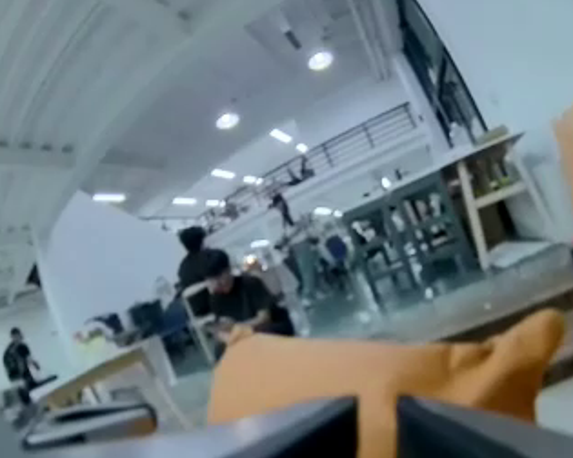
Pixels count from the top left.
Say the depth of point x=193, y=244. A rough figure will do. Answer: 255 centimeters.
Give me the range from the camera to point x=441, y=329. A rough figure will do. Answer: 110 centimeters.
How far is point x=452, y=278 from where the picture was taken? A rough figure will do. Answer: 152 centimeters.
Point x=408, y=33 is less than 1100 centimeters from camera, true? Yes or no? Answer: Yes.
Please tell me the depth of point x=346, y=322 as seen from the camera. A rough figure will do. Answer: 182 centimeters.
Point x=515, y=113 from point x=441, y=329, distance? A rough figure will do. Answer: 168 centimeters.
